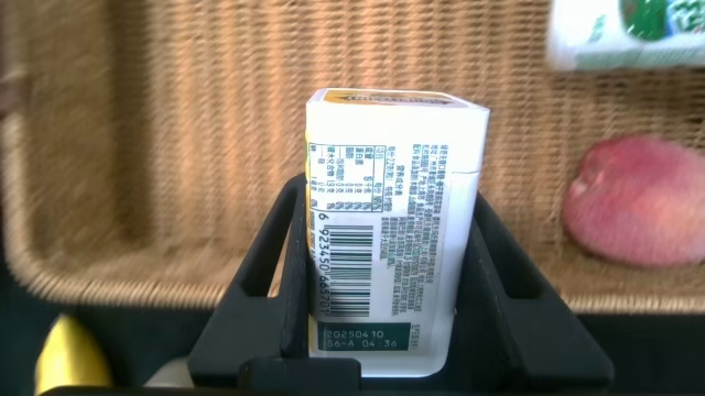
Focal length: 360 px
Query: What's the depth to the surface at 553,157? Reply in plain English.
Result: That's 22.9 cm.
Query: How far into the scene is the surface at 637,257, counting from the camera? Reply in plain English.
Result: 19.3 cm, roughly.
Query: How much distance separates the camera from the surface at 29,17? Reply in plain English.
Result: About 16.9 cm from the camera.
